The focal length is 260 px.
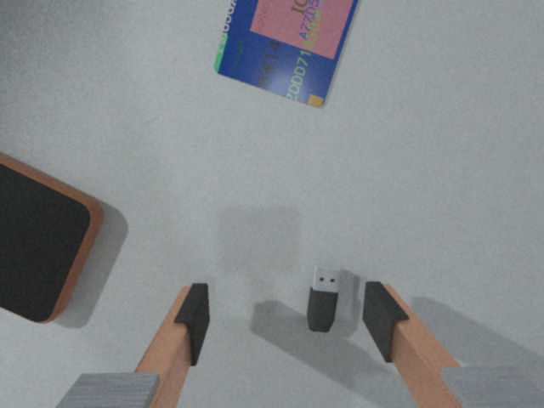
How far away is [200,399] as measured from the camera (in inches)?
5.82

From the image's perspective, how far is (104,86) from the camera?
0.409ft

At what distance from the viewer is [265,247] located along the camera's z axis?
0.444 ft

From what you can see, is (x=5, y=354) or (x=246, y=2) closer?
(x=246, y=2)

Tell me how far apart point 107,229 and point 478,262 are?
7.49 inches

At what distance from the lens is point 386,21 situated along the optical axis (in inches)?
4.73

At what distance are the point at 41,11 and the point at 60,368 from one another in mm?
180

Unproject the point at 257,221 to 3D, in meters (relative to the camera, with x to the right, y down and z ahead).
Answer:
(-0.007, 0.009, 0.134)

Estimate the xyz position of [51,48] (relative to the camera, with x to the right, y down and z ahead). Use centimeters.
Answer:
(-10.2, -7.2, 12.2)

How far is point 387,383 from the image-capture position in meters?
0.146

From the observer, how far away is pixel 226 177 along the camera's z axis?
5.14 inches

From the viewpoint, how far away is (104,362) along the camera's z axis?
145 millimetres

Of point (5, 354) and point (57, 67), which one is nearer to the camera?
point (57, 67)

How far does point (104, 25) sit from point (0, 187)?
0.089m

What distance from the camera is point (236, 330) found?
142 millimetres

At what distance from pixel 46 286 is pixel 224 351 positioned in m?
0.095
